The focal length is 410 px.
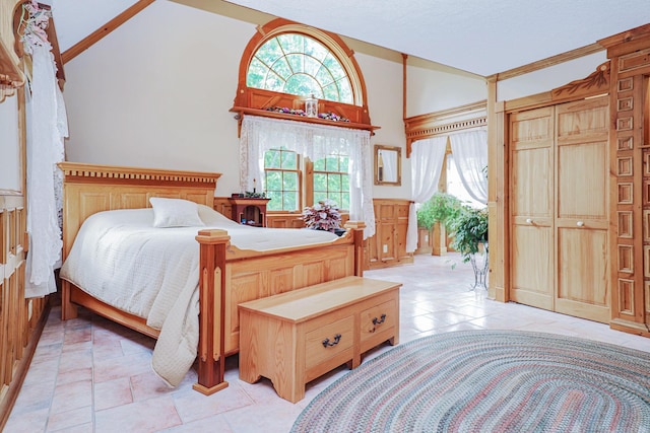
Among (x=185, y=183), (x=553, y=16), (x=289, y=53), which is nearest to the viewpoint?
(x=553, y=16)

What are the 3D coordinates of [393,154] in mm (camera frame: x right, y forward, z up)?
(1110, 6621, 1003)

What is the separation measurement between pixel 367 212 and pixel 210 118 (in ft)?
8.60

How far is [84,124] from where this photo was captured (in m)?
4.14

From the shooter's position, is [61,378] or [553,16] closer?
[61,378]

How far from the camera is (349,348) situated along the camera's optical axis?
8.04 feet

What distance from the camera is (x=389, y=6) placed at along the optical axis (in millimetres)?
2660

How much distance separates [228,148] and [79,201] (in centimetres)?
182

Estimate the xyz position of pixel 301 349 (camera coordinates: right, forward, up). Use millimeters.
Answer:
(-121, 2068, -673)

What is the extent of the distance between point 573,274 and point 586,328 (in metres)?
0.53

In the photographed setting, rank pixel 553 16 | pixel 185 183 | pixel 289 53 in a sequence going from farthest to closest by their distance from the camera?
pixel 289 53
pixel 185 183
pixel 553 16

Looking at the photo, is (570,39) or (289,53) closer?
(570,39)

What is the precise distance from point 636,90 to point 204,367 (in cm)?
368

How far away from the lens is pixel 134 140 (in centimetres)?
438

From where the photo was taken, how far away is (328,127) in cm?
576

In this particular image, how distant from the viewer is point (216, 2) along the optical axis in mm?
4914

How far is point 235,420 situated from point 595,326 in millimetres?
3092

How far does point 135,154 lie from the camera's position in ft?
14.4

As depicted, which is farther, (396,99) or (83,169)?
(396,99)

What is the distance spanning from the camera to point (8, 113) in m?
2.07

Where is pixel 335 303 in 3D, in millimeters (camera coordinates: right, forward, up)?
(61, 2357, -504)

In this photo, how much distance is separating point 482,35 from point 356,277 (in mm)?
2112

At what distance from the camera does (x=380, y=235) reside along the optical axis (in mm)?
6461
